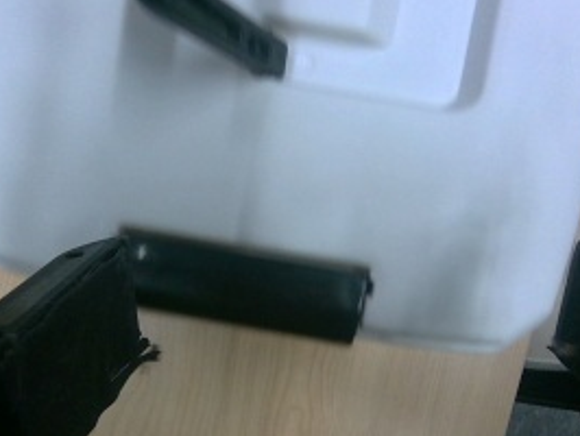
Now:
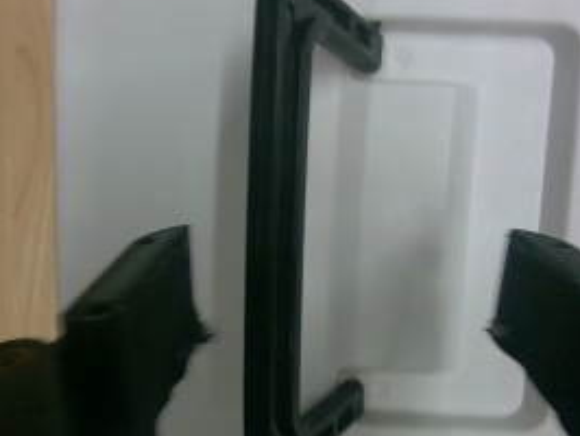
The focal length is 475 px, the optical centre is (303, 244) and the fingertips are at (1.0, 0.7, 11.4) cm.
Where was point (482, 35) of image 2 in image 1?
out of view
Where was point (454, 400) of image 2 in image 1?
[387, 82]
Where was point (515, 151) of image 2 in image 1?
out of view
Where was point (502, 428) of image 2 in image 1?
[437, 110]
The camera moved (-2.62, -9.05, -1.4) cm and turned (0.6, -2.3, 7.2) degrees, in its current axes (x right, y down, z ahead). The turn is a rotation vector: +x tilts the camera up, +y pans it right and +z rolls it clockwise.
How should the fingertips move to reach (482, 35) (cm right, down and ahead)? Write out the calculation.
Same point in image 1: out of view, so can't triangulate
Estimated depth ≈ 13.2 cm
Right of the camera = (x - centre x) × depth / focal length = (482 - 303) × 13.2 / 475 = 5.0 cm
Down from the camera = (y - centre y) × depth / focal length = (35 - 244) × 13.2 / 475 = -5.8 cm
Offset = (right, down, depth) - fingertips = (5.0, -5.8, 13.2) - (1.0, 0.7, 11.4) = (4.0, -6.5, 1.8) cm
Would closing now pinch that exact spot? no
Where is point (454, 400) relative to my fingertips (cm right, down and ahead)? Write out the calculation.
Same point in image 1: (387, 82)
Lens distortion: small
With the camera's turn undone = (387, 82) rotated by (-0.6, 2.3, -7.2) degrees = (386, 76)
Parallax in y = 76 - 400 = -324 px
Pixels from centre = 76 - 244 = -168 px
Depth = (focal length × move down - pixels from centre × move ahead) / parallax = (475 × (-9.05) - (-168) × (-1.4)) / (-324) = (-4298.75 - 235.2) / (-324) = -4533.95 / (-324) = 14.0 cm
Right of the camera = (x - centre x) × depth / focal length = (454 - 303) × 14.0 / 475 = 4.5 cm
Down from the camera = (y - centre y) × depth / focal length = (400 - 244) × 14.0 / 475 = 4.6 cm
Offset = (right, down, depth) - fingertips = (4.5, 4.6, 14.0) - (1.0, 0.7, 11.4) = (3.5, 3.9, 2.6) cm
Would closing now pinch that exact spot? no
